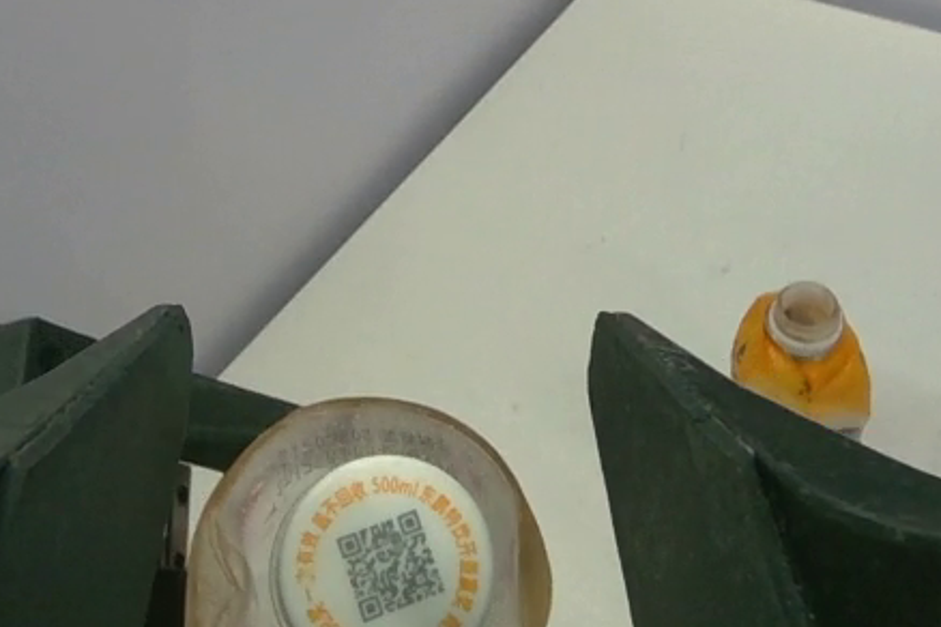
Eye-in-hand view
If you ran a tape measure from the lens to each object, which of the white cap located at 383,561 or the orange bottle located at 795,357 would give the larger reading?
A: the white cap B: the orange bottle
B
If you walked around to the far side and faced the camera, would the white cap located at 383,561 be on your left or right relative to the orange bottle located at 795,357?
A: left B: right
B
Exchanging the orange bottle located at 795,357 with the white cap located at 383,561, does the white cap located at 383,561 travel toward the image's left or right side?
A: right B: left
A
